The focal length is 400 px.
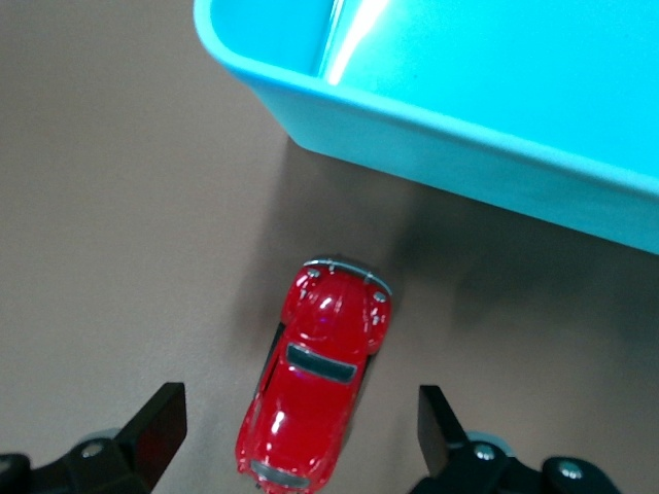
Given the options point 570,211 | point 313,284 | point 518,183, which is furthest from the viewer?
point 313,284

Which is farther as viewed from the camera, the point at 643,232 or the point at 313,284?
the point at 313,284

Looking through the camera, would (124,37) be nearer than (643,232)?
No

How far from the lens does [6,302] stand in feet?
0.651

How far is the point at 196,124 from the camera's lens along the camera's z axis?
19.9cm

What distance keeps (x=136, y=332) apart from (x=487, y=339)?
17.5cm

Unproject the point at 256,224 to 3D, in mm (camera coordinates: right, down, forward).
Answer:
(-37, -12, 199)

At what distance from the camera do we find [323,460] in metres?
0.175

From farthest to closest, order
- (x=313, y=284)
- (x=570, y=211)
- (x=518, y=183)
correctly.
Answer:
(x=313, y=284)
(x=570, y=211)
(x=518, y=183)

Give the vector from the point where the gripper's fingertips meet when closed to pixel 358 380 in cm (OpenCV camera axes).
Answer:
(2.3, -0.1, 1.2)

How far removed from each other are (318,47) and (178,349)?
164 millimetres

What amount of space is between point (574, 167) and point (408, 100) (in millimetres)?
121

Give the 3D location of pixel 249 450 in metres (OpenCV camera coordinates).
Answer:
(-0.036, 0.089, 0.174)

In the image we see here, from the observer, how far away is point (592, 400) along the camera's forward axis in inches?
7.71

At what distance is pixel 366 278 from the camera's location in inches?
7.53

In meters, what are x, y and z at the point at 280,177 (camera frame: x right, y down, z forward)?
(-0.026, -0.036, 0.199)

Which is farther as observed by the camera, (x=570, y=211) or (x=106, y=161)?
(x=106, y=161)

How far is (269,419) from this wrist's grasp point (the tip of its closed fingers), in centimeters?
2.2

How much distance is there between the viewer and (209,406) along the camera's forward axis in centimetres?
19.8

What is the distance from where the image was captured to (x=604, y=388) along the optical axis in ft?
0.643

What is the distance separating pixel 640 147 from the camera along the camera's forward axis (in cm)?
19.7

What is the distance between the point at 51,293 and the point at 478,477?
0.207m

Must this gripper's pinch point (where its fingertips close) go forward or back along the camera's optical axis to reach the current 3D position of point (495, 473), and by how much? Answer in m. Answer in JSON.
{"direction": "back", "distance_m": 0.068}

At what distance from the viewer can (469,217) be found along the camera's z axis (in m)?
0.198

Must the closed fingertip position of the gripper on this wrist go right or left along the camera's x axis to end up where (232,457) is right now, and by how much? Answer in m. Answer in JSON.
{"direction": "left", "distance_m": 0.039}

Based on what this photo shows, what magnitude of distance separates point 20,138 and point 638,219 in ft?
0.887

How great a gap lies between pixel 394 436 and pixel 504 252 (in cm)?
10.7
